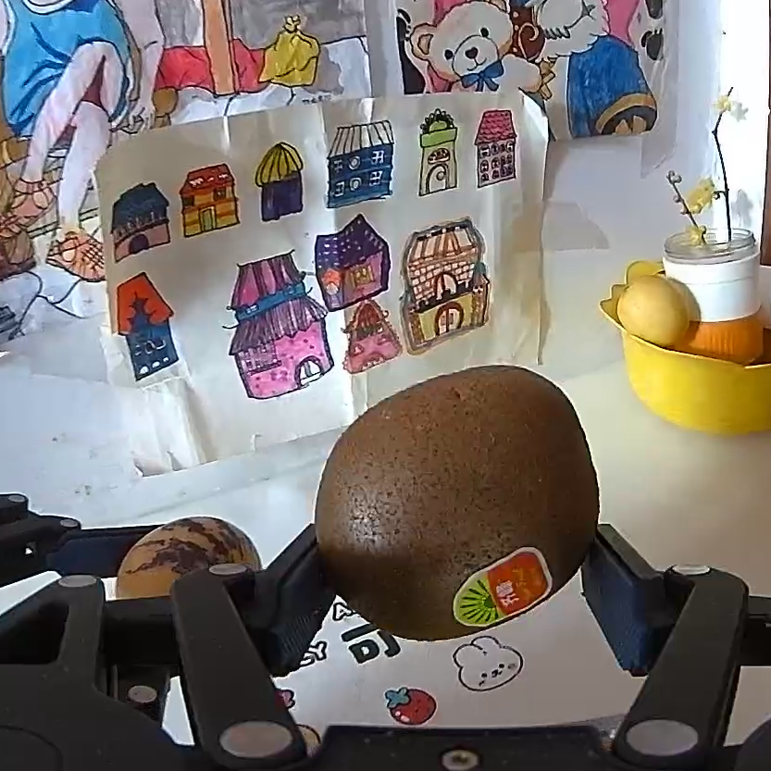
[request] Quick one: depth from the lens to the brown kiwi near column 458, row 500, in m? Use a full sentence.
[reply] The camera is separated from the brown kiwi near column 458, row 500 by 0.114 metres.
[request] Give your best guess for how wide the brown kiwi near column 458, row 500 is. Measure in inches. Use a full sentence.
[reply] The brown kiwi near column 458, row 500 is approximately 2.1 inches in width.
